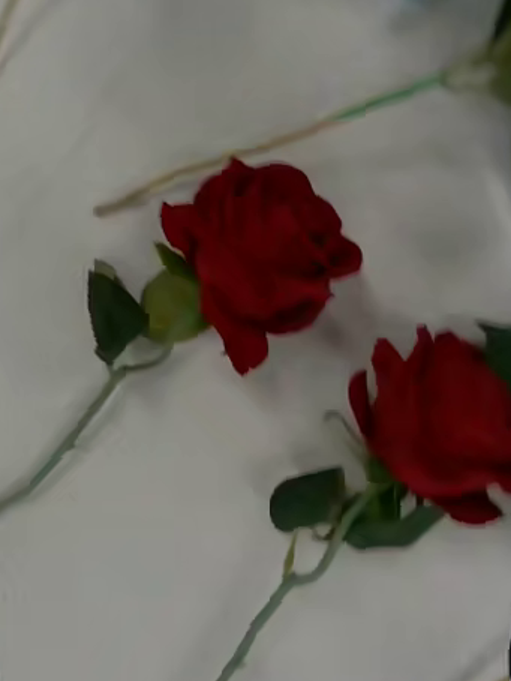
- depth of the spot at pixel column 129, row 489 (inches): 13.7
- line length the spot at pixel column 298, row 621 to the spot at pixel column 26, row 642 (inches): 7.5
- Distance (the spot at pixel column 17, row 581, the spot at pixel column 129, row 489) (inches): 4.4
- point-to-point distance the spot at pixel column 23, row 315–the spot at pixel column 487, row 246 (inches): 10.6
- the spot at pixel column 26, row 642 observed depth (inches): 15.1
